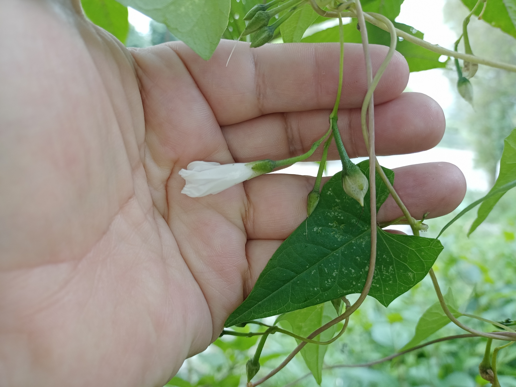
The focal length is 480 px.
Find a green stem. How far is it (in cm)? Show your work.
Position in the image: (337, 102)
Opposite edges: (340, 17), (345, 174)
Apparent span = sqrt((345 - 340)^2 + (174 - 17)^2) = 157 px
Real span: about 5.1 cm
Depth = focal length * real span / apparent span = 480 * 5.1 / 157 = 15.6 cm
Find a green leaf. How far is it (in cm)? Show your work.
Position in the image: (337, 258)
Opposite edges: (225, 323), (434, 239)
Apparent span = sqrt((434 - 225)^2 + (323 - 239)^2) = 225 px
Real span: about 7.5 cm
Depth = focal length * real span / apparent span = 480 * 7.5 / 225 = 16.0 cm
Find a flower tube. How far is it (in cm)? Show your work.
Position in the image: (219, 175)
Opposite edges: (186, 181), (273, 166)
Apparent span = sqrt((273 - 186)^2 + (181 - 166)^2) = 88 px
Real span: about 3.0 cm
Depth = focal length * real span / apparent span = 480 * 3.0 / 88 = 16.4 cm
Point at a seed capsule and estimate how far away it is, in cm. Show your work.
Position in the image: (355, 185)
Opposite edges: (350, 170), (363, 206)
Apparent span = sqrt((363 - 350)^2 + (206 - 170)^2) = 38 px
Real span: about 1.2 cm
Depth = focal length * real span / apparent span = 480 * 1.2 / 38 = 15.2 cm
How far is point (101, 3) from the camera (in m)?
0.19
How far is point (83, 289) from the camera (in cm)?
14.3
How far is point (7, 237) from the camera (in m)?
0.13
